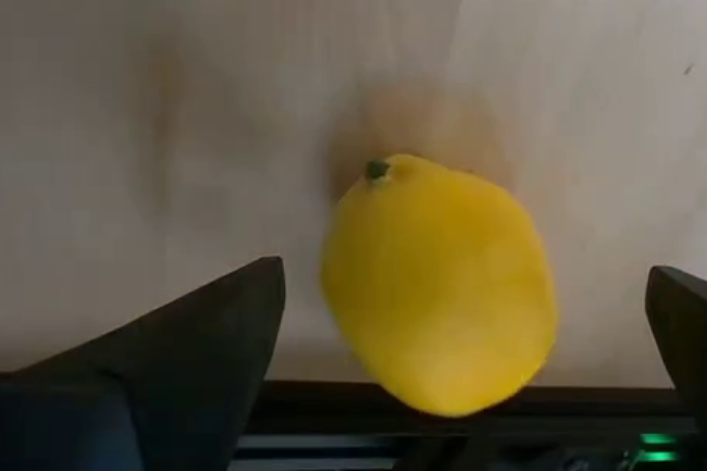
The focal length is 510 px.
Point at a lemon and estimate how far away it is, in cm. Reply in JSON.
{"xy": [437, 278], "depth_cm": 10.8}
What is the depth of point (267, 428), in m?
0.167
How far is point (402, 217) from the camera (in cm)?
11.1
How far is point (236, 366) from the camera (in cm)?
8.5
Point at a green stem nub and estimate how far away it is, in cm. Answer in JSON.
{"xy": [379, 166], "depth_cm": 11.4}
